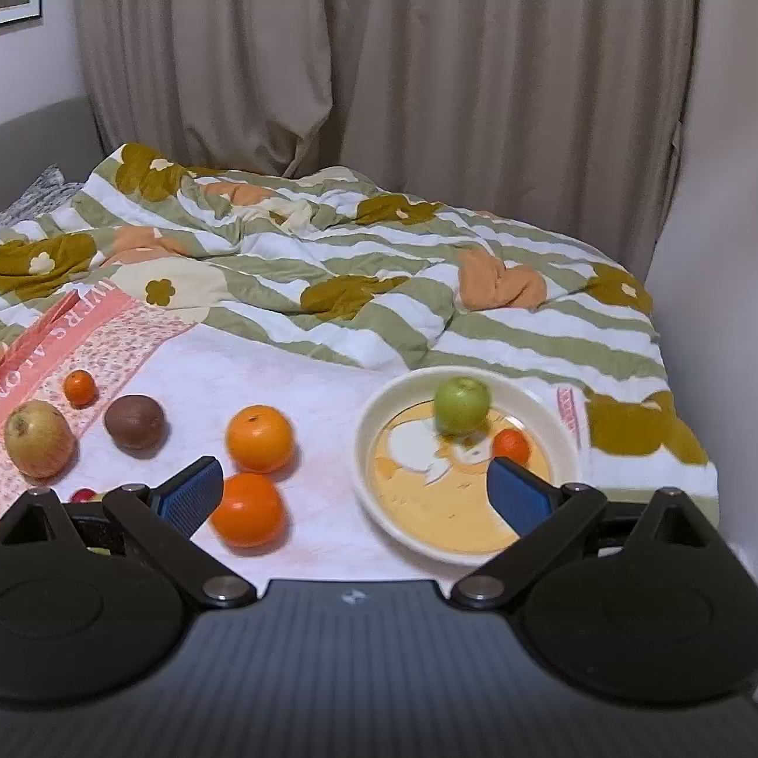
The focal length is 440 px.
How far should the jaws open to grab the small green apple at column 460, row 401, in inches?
1.9 inches
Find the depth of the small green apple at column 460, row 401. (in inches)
14.3 inches
